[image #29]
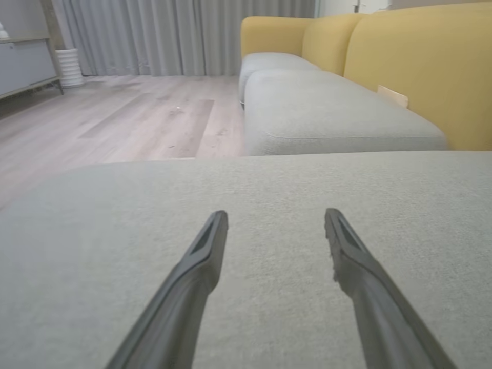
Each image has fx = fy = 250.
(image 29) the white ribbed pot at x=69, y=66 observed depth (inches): 110.4
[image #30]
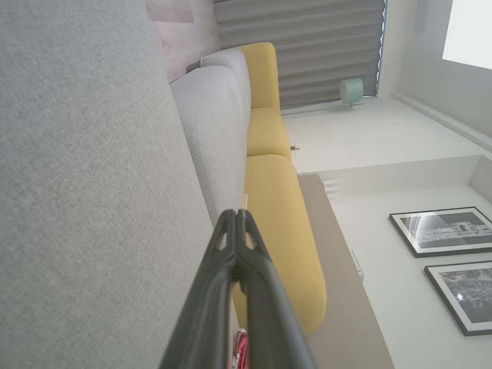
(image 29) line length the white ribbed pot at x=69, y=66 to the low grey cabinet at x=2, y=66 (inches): 37.5
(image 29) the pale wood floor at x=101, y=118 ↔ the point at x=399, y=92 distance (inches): 74.9
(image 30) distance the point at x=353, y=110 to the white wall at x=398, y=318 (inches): 105.5
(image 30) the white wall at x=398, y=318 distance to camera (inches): 50.0
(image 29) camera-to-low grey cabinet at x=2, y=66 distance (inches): 76.1
